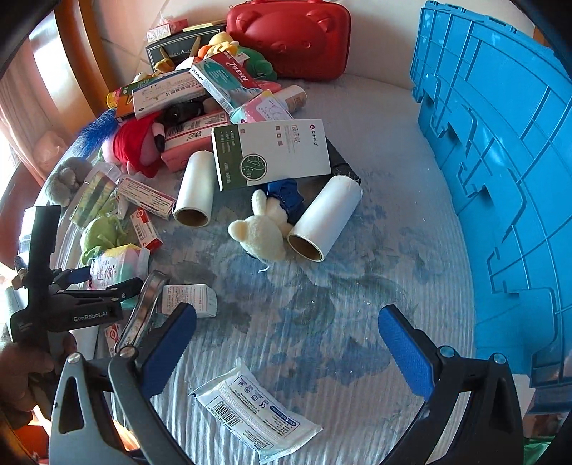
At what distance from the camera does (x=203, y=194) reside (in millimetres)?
243

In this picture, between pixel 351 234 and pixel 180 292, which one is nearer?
pixel 180 292

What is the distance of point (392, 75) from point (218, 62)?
0.528 meters

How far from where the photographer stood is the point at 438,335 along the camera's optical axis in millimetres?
196

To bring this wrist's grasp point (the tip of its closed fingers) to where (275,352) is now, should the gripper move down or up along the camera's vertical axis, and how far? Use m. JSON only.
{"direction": "down", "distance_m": 0.073}

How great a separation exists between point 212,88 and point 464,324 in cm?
47.5

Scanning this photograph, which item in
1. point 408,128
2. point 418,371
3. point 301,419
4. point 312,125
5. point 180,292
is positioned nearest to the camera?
point 418,371

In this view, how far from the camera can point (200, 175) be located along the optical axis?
9.89 inches

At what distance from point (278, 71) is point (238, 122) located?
292mm

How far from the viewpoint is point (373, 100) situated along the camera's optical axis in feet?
1.370

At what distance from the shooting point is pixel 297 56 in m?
0.371

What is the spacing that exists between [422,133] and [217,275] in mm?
476

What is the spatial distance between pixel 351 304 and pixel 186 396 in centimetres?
20.6

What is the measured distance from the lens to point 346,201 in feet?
0.763

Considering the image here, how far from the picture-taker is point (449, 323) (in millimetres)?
201

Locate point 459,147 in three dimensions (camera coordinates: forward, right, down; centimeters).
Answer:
(23.4, 26.5, -14.5)

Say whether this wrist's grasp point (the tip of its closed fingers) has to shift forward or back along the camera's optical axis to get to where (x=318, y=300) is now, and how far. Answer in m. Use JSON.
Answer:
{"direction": "forward", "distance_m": 0.095}

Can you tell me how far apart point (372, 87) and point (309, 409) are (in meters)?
0.697

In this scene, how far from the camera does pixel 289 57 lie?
1.229 ft

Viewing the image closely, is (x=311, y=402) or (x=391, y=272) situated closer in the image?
(x=311, y=402)

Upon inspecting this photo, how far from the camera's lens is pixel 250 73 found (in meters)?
0.342

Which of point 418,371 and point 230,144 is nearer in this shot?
point 418,371

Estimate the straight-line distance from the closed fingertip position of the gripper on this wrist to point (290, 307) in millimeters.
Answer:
97

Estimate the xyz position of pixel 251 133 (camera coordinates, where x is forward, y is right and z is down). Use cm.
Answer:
(22.2, -3.8, -12.2)

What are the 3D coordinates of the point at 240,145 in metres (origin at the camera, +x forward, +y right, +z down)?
(0.221, -0.049, -0.107)

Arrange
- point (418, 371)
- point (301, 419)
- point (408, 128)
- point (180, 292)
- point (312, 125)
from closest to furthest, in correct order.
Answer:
point (418, 371)
point (301, 419)
point (180, 292)
point (312, 125)
point (408, 128)

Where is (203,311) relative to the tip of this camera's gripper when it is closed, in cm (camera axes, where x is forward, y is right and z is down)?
(6.1, -7.8, 2.8)
